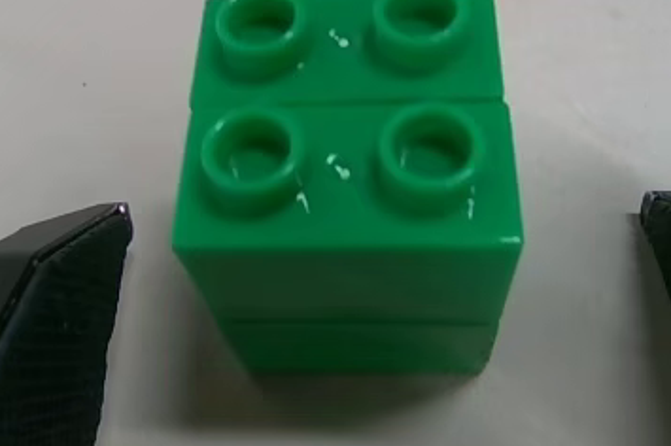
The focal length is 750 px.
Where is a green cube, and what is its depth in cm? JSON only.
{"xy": [350, 229], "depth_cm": 7.1}
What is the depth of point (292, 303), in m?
0.080
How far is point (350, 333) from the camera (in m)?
0.084
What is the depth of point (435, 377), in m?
0.097
